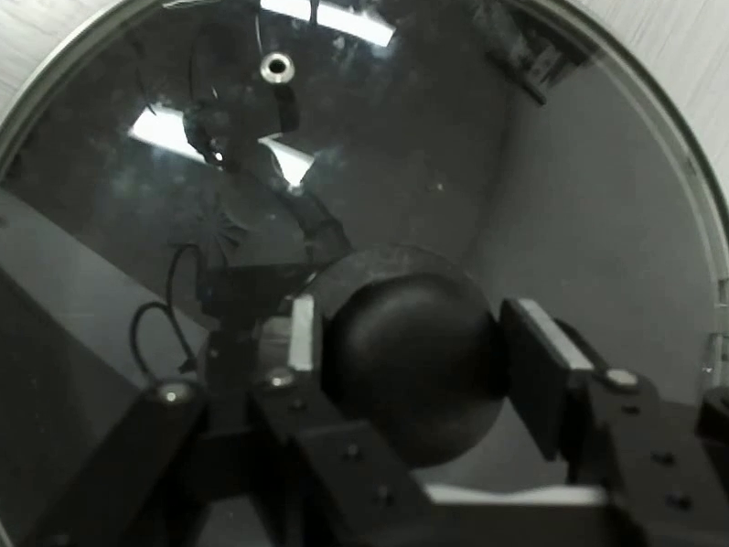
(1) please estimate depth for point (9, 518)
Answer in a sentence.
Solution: The camera sees point (9, 518) at a depth of 19.3 cm.
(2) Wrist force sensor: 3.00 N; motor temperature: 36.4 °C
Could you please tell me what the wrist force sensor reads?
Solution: The wrist force sensor reads 3.00 N.
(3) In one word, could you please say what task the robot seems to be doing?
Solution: Grasping
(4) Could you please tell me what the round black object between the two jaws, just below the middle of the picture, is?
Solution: It is the knob of a glass lid.
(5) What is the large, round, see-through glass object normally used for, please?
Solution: It is normally used to cover a pot or pan while cooking.
